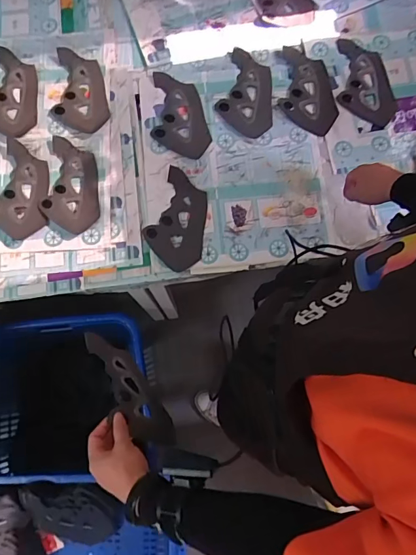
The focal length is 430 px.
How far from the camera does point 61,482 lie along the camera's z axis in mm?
1004

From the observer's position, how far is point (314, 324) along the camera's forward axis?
1.437 ft

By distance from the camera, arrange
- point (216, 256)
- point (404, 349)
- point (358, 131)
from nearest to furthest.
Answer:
point (404, 349) < point (216, 256) < point (358, 131)

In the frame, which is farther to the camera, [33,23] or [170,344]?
[170,344]

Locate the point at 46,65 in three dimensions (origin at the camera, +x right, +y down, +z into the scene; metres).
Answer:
(-0.394, -0.517, 1.043)

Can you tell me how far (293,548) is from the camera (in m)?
0.312

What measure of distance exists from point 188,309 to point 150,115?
848 mm

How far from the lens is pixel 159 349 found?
165.8 centimetres

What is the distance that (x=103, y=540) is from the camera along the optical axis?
3.645ft

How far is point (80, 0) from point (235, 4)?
1.336 feet

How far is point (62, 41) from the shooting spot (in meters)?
1.057

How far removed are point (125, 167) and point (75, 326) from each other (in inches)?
23.91

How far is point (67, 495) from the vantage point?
3.456 ft

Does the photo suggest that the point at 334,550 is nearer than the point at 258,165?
Yes

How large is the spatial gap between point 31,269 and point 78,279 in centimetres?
10.4

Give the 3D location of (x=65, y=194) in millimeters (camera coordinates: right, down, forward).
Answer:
(-316, -184, 943)

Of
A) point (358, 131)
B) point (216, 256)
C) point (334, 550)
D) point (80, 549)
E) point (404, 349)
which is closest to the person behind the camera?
point (334, 550)

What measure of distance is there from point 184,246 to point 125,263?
5.11 inches

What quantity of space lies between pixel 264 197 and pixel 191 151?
0.656 ft

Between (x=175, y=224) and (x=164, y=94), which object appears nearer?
(x=175, y=224)

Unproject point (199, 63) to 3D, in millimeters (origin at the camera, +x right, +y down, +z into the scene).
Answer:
(-22, -532, 1059)

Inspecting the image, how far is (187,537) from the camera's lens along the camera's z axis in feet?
1.668

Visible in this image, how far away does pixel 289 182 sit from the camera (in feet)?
3.173
